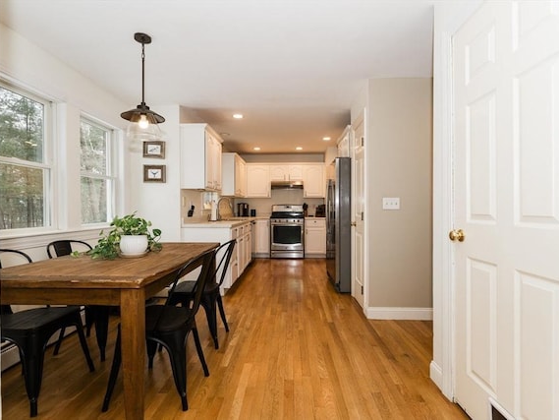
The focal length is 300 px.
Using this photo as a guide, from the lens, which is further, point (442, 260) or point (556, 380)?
point (442, 260)

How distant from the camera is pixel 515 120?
121 cm

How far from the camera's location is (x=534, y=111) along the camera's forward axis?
3.67ft

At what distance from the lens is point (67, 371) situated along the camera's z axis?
2.05m

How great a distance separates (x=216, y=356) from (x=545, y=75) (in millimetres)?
2389

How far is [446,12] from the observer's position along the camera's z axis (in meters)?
1.76

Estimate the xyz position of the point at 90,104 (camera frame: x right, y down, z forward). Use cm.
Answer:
(-193, -108, 309)

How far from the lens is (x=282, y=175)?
22.5 feet

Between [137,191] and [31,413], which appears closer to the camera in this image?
[31,413]

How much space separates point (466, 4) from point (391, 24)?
2.25 feet

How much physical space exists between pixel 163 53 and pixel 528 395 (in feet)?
10.3

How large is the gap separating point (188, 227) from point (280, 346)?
2081 millimetres

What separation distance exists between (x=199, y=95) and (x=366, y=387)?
129 inches

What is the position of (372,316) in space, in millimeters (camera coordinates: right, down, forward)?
(931, 1060, 3021)

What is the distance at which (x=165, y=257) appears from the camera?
6.77 feet

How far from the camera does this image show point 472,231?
5.01 ft

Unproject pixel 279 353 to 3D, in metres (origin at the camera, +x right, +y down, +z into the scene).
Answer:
(0.00, 1.07, 2.26)

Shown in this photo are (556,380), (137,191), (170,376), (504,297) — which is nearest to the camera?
(556,380)

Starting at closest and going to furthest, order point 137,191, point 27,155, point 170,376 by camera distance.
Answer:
point 170,376, point 27,155, point 137,191

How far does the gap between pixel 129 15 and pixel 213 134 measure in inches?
90.1

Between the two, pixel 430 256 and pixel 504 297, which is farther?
pixel 430 256

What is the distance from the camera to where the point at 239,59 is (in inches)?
105

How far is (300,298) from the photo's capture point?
12.1 feet
